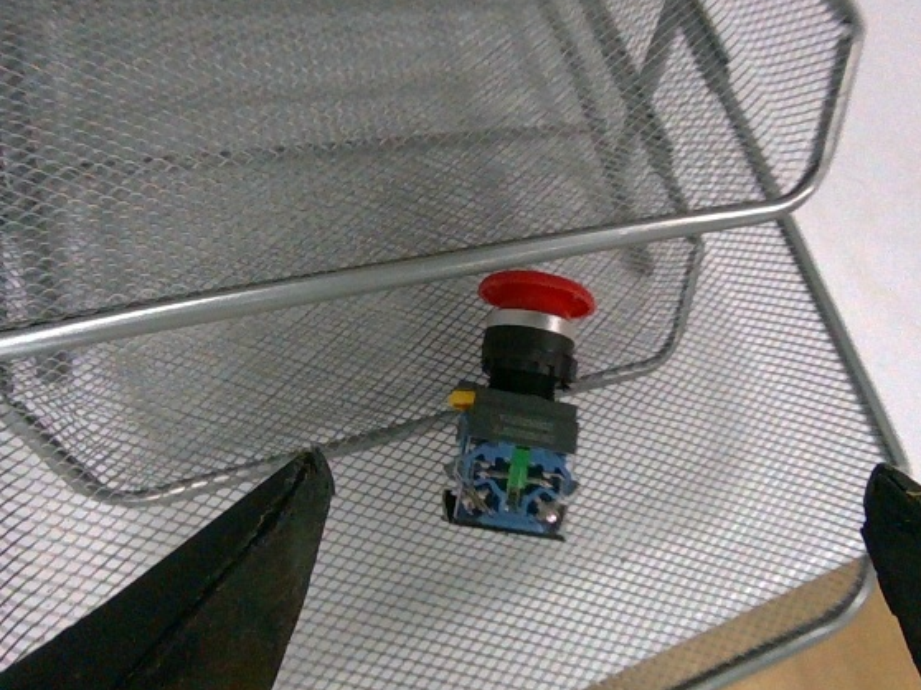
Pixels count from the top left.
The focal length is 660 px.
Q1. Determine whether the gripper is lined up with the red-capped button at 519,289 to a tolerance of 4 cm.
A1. Yes.

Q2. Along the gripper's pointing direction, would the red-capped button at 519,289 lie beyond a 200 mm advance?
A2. No.

